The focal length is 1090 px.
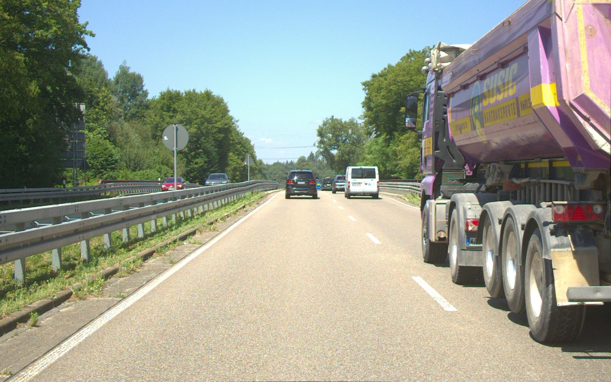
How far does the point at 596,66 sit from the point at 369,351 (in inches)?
124

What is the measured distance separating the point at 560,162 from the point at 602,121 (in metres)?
3.34

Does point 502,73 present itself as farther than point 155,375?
Yes

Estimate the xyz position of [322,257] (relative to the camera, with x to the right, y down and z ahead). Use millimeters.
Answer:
(348, 1274, 19948)

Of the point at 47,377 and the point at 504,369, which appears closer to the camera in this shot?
the point at 47,377

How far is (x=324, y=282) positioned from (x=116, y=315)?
4360 mm

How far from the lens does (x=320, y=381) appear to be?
8005 millimetres

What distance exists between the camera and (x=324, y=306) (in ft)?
41.5

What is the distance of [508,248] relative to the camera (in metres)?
11.7

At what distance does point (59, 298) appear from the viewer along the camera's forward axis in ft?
39.0

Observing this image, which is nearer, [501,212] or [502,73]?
[502,73]

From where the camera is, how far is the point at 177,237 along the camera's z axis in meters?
23.3

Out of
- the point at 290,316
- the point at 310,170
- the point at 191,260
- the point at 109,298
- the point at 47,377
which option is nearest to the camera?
the point at 47,377

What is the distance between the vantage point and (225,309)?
12334 millimetres

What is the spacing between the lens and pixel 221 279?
15611 mm

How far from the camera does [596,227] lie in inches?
325

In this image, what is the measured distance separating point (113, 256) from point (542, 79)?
967 cm

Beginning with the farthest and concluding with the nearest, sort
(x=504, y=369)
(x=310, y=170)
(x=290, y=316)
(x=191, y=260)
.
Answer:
(x=310, y=170) → (x=191, y=260) → (x=290, y=316) → (x=504, y=369)

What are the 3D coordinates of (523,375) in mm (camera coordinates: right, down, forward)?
(1700, 1448, 8446)

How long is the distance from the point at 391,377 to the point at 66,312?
4.76 m

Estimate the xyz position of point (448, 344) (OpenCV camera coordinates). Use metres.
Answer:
(1.31, 1.41, 9.85)

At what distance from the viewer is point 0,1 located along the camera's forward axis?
157ft

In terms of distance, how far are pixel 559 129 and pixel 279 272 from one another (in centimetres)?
782
